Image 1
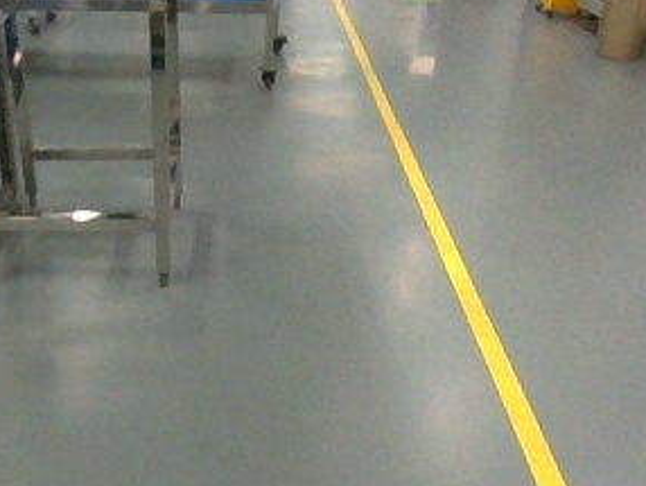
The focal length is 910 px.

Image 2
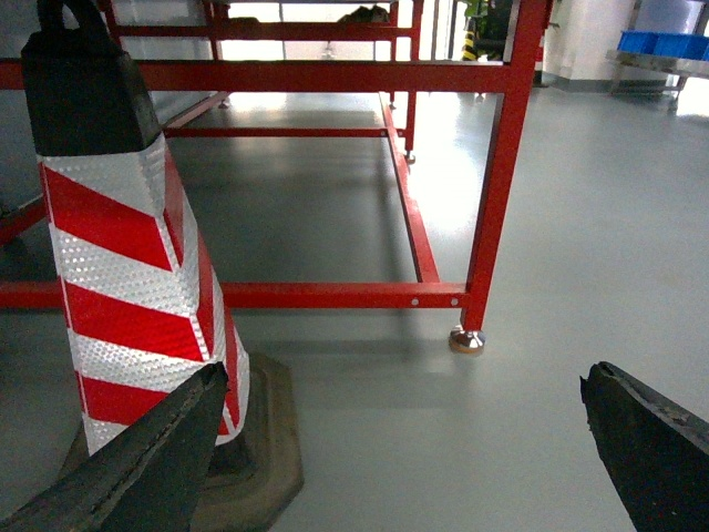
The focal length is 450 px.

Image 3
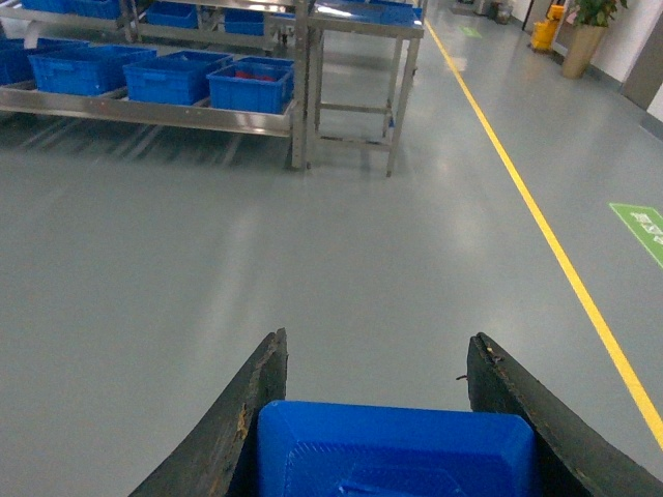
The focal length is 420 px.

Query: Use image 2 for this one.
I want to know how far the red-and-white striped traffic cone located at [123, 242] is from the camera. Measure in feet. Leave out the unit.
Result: 1.6
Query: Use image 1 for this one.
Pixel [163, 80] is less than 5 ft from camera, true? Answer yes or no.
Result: no
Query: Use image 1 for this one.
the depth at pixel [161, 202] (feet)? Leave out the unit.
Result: 7.6
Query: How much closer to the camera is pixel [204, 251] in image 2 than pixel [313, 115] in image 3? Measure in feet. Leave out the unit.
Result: 5.2
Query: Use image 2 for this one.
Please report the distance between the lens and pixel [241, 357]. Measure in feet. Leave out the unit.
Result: 2.4
